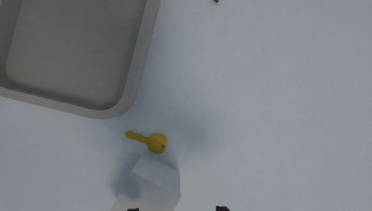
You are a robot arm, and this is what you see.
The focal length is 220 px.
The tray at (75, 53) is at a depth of 22 cm.
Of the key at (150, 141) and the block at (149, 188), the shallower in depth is the block.
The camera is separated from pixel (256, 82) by 23 cm.
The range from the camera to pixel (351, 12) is 23 cm.
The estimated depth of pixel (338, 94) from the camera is 23 cm.
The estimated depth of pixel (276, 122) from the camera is 23 cm.
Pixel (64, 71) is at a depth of 22 cm.
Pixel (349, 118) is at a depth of 23 cm.
